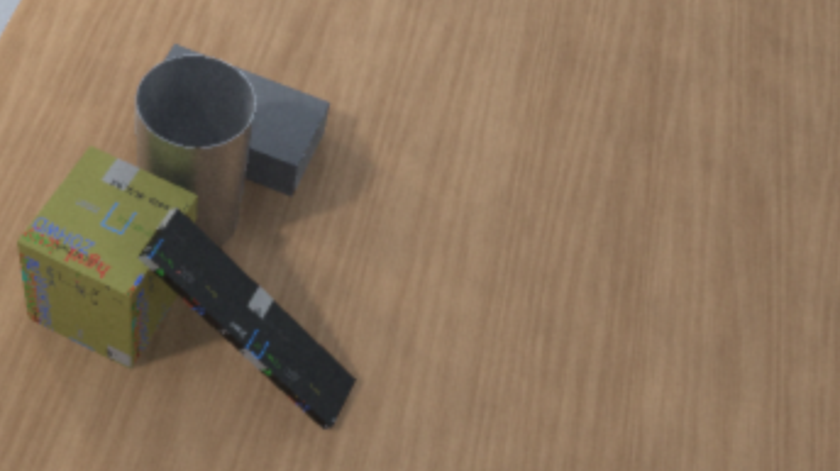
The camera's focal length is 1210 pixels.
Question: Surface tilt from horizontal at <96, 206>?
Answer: 0 deg

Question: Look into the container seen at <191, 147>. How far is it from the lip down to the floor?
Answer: 16.9 cm

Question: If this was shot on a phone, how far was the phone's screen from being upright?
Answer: 55 deg

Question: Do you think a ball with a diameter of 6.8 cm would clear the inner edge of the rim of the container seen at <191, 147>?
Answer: Yes

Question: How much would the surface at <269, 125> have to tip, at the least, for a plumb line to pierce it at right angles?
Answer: 0 deg

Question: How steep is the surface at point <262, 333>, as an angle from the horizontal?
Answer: 37 deg

